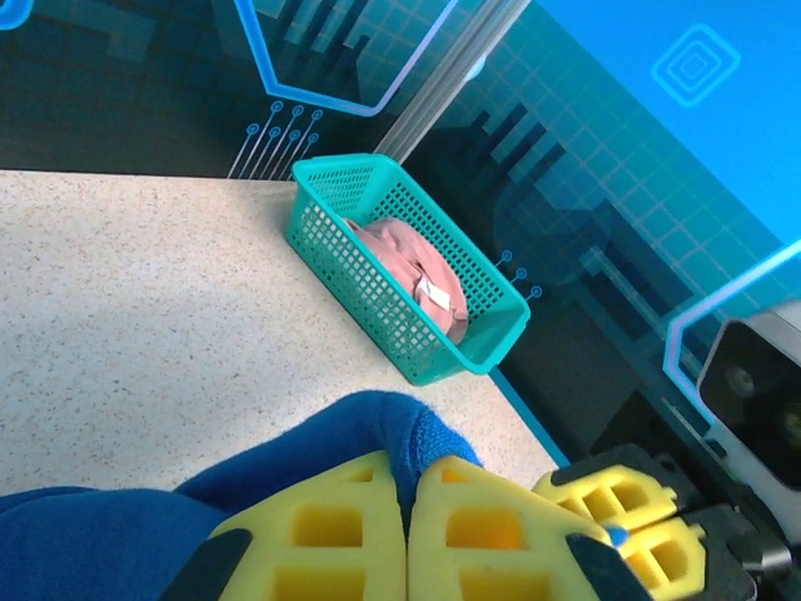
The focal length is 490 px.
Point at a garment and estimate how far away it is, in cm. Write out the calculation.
Position in the image: (407, 251)
Opposite edges: (377, 220), (468, 322)
Apparent size = √((468 − 377)² + (322 − 220)²) = 137 px
Physical size ≈ 21.3 cm
Distance = focal length × physical size / apparent size = 490 × 21.3 / 137 = 76.2 cm
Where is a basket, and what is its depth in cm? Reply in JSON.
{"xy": [364, 294], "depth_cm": 61.9}
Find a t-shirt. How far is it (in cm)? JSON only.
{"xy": [364, 432], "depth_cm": 9.5}
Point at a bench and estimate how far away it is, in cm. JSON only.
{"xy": [127, 314], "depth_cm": 45.5}
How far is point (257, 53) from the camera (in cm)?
54.5
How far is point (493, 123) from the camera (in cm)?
75.7
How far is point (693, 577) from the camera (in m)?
0.138
